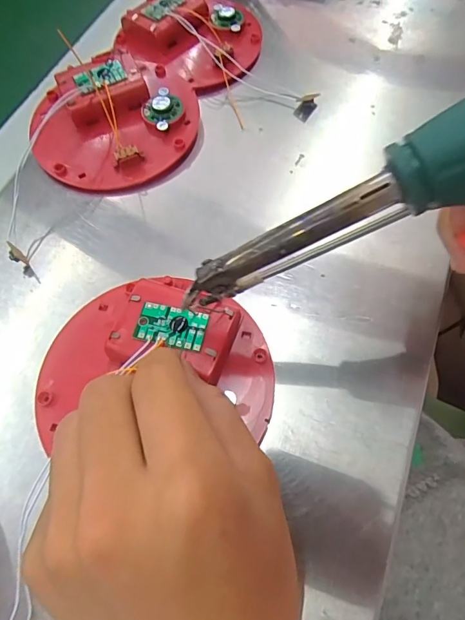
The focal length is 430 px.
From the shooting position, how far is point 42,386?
0.231 m

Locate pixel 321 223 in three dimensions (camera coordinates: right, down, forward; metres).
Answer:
(0.034, -0.033, 0.165)

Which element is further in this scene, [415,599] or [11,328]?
[415,599]

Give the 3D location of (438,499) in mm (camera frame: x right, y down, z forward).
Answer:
(153, 140, 318)

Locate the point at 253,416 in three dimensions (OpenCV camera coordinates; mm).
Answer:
(11, 55, 223)

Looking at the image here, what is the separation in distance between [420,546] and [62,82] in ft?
1.373

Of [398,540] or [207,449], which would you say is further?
[398,540]

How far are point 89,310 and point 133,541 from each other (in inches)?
6.20

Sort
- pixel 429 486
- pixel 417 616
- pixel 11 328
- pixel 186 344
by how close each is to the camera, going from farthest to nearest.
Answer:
pixel 429 486, pixel 417 616, pixel 11 328, pixel 186 344

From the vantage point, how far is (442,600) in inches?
11.14

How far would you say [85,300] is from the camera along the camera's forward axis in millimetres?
259

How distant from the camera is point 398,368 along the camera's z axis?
0.308 m

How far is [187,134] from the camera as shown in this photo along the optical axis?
1.016 feet

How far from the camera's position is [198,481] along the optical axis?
0.124 metres

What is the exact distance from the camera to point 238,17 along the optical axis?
35.9 centimetres

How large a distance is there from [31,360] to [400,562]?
27.7 cm

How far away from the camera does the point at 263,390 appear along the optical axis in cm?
22.9

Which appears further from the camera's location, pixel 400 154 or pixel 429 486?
pixel 429 486

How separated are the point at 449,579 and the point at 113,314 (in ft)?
0.927

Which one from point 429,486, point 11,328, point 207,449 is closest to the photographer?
point 207,449

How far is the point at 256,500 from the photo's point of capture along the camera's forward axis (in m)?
0.143

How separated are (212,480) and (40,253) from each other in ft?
0.708

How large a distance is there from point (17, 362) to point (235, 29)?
1.018 feet
